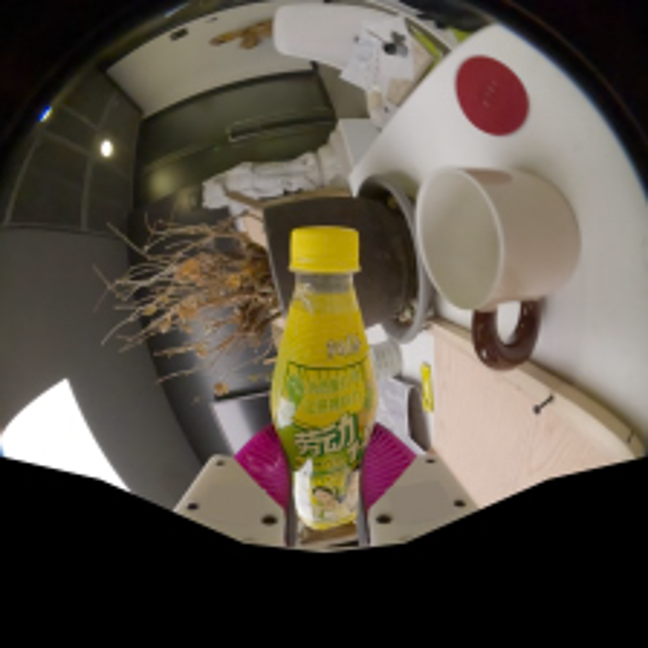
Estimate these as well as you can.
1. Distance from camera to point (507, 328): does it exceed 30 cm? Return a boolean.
False
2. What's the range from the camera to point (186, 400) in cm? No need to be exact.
251 cm.
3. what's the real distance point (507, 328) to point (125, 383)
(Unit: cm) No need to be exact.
272 cm.
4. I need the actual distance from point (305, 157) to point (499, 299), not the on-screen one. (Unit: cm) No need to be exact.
226 cm.
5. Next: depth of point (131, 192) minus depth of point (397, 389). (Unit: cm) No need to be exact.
161 cm.
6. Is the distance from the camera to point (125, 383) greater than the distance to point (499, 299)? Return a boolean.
True
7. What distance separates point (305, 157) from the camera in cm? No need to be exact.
185 cm.
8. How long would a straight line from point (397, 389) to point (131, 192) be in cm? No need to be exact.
356 cm.
